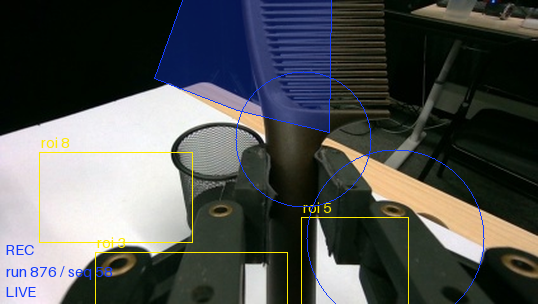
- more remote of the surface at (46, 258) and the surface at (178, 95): The surface at (178, 95).
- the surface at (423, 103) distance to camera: 65 in.
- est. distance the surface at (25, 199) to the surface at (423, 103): 72 in.
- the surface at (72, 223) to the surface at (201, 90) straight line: 15 in.
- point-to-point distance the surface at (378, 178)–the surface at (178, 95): 16 in.
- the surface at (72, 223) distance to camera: 12 in.
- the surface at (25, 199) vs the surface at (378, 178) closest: The surface at (25, 199).
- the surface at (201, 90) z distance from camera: 24 in.
